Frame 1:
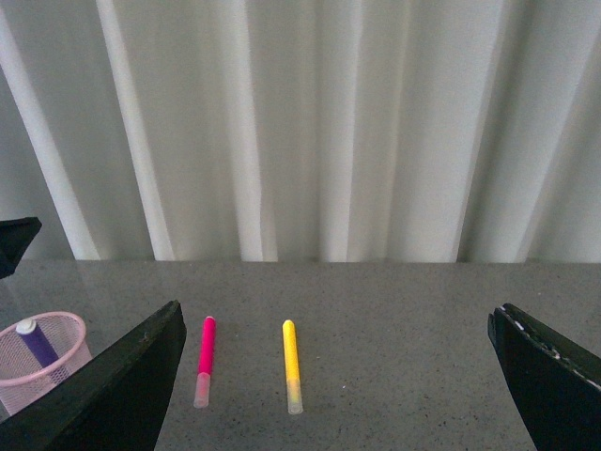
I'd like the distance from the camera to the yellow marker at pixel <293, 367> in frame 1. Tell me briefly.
About 43.4cm.
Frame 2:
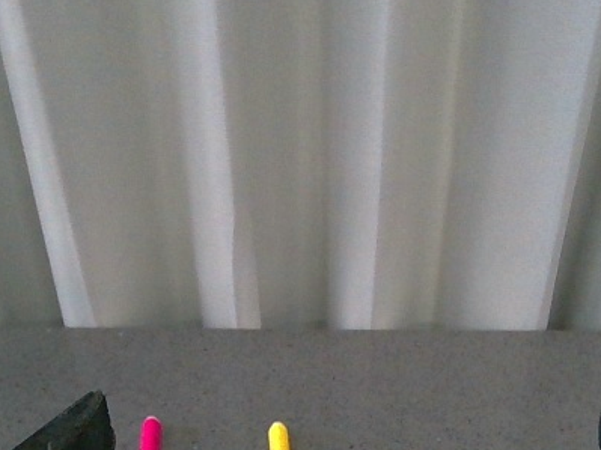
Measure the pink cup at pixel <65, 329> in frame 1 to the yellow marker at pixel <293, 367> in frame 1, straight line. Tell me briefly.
~25.2cm
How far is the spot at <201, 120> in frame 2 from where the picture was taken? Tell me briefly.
Close to 55.6cm.
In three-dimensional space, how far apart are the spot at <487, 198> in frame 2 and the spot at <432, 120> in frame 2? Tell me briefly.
Looks like 9.6cm.
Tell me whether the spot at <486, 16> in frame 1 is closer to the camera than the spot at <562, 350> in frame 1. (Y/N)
N
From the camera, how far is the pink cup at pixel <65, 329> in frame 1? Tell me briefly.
Roughly 39.8cm from the viewpoint.
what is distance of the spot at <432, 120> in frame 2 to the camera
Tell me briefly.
Around 57.1cm.
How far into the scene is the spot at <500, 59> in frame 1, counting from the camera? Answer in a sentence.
It's about 48.9cm away.
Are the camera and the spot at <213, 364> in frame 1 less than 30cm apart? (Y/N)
N
